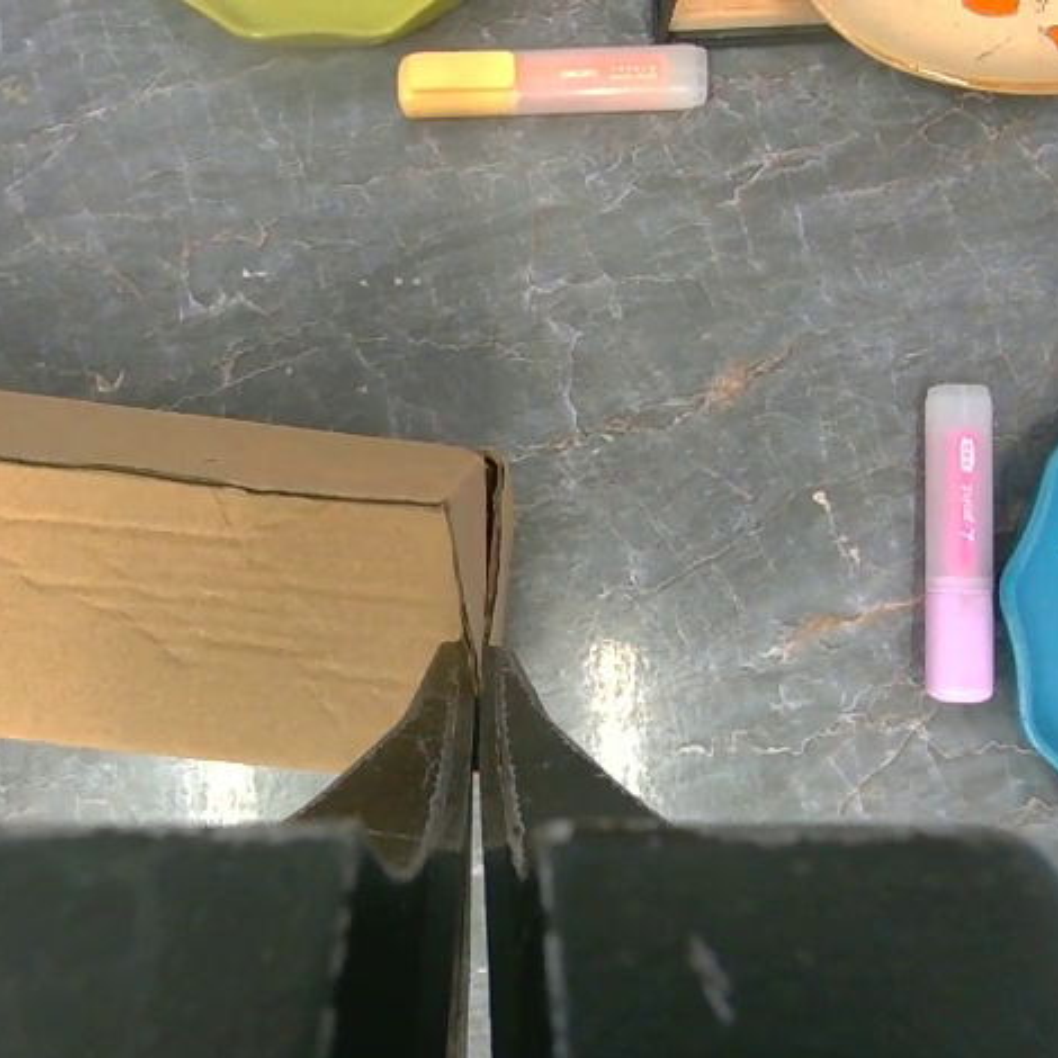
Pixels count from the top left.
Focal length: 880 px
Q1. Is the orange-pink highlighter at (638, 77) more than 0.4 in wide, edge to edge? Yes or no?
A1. Yes.

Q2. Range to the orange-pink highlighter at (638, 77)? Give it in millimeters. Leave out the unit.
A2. 331

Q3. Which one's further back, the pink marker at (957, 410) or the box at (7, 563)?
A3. pink marker

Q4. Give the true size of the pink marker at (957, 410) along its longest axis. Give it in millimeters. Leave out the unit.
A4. 117

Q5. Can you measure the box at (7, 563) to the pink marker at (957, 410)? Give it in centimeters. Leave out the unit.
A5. 31.4

